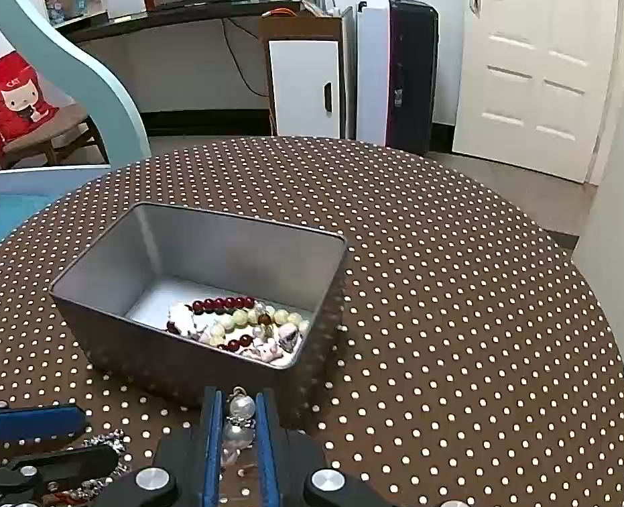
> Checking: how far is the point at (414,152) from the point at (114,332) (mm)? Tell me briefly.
Around 1779 mm, point to point.
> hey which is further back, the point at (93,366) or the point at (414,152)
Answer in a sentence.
The point at (414,152) is the more distant one.
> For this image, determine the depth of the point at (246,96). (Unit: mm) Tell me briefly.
2219 mm or so.
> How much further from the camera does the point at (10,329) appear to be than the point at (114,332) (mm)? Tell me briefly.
Just about 66 mm.
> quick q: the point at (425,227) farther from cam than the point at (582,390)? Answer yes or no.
Yes
